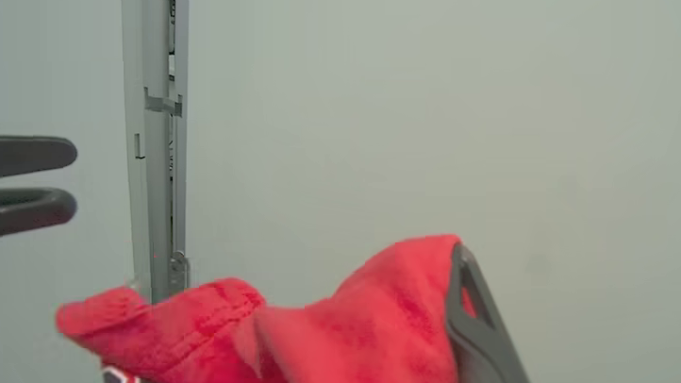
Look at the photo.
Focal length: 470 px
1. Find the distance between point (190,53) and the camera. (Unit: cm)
I'd say 73.9 cm.
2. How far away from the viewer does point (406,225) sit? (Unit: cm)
About 62.8 cm.
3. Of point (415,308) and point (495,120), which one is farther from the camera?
The farther one is point (495,120).
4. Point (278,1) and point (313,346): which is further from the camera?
point (278,1)
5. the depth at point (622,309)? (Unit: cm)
Estimated at 50.6 cm.
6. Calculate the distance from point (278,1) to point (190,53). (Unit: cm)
I get 17.6 cm.
